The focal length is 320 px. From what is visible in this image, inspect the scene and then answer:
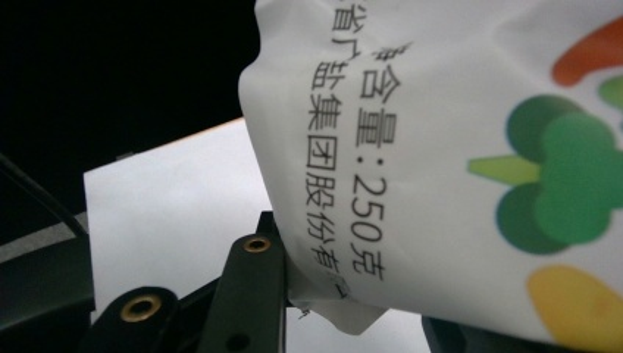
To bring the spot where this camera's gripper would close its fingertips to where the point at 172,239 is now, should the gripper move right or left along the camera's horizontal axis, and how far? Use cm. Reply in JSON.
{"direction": "left", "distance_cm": 12.0}

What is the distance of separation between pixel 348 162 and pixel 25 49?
0.870 m

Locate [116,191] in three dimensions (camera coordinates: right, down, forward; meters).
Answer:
(-0.189, 0.015, 0.309)

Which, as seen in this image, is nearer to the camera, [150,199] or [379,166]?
[379,166]

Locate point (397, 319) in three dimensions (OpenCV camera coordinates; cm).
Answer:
(5.1, 8.5, 18.7)

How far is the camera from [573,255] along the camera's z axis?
0.160ft

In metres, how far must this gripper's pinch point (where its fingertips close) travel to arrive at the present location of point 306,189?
0.041

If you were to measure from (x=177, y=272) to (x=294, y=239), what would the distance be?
18.5cm

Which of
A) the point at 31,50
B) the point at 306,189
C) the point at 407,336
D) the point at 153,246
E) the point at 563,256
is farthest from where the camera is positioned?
the point at 31,50

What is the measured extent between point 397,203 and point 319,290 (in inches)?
1.40

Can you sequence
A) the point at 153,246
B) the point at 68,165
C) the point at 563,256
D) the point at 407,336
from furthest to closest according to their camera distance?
the point at 68,165 → the point at 153,246 → the point at 407,336 → the point at 563,256

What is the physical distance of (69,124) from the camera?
769mm

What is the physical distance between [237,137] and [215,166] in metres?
0.057

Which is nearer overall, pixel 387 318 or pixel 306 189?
pixel 306 189

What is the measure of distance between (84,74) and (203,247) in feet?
2.295

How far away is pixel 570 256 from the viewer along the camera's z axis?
0.161ft

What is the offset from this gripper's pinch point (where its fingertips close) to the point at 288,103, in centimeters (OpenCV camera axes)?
(-1.4, -2.3, -4.0)

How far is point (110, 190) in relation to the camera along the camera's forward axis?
0.312 metres

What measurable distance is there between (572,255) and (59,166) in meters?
1.036

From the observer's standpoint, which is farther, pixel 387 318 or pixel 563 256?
pixel 387 318

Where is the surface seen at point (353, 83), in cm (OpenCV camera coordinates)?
(0.8, -1.9, 6.4)

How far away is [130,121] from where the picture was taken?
2.700ft

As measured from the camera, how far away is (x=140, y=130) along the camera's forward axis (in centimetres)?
84.7

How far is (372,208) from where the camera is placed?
64mm

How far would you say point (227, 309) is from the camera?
0.061 meters

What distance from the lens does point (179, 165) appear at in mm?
336

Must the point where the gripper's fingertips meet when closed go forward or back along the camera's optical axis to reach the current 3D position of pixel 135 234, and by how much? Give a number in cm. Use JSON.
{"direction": "forward", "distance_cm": 15.1}
